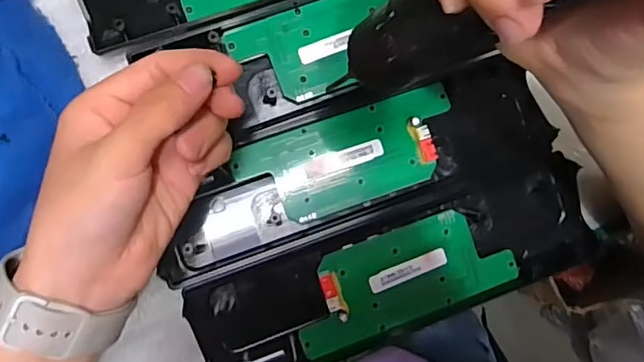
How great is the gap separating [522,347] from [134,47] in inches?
43.72

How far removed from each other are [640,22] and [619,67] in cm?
2.1

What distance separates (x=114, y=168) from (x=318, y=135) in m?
0.13

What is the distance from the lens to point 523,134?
0.33 metres

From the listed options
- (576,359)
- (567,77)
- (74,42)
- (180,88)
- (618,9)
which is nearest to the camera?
(618,9)

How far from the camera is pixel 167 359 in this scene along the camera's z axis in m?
0.31

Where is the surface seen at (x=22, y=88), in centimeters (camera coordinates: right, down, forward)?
(-17.0, -5.3, 30.4)

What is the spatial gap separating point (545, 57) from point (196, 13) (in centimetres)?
20.8

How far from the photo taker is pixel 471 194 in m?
0.33

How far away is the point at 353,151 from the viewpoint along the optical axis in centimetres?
31.3

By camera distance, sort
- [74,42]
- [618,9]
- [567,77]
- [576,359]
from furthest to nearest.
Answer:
1. [576,359]
2. [74,42]
3. [567,77]
4. [618,9]

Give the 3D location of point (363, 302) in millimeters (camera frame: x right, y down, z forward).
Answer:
(25, 71, 310)

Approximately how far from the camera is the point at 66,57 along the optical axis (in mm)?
309

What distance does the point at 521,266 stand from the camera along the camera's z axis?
32.2cm

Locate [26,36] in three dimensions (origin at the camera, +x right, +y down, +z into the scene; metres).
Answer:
(-0.169, -0.084, 0.304)

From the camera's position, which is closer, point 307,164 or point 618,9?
point 618,9

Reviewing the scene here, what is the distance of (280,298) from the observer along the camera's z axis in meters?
0.31

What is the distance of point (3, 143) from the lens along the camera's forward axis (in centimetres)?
30.2

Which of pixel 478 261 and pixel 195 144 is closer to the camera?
pixel 195 144

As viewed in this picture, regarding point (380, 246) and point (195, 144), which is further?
point (380, 246)

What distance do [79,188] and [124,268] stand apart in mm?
45

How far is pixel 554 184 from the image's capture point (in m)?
0.33

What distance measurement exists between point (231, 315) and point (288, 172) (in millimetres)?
90
